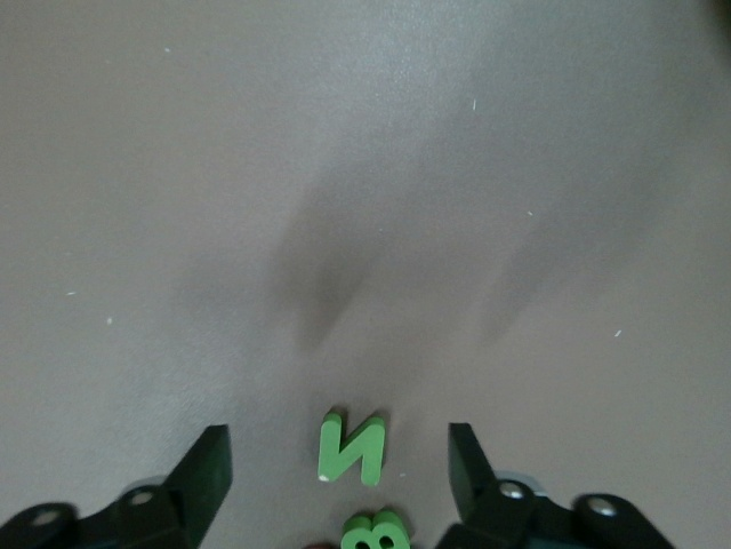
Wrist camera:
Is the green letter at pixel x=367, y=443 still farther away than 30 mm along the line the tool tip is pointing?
yes
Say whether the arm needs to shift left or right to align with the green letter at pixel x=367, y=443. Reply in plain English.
Right for the green letter at pixel x=367, y=443.
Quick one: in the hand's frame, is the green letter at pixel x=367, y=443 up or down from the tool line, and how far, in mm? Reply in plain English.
24 mm down in the wrist view.
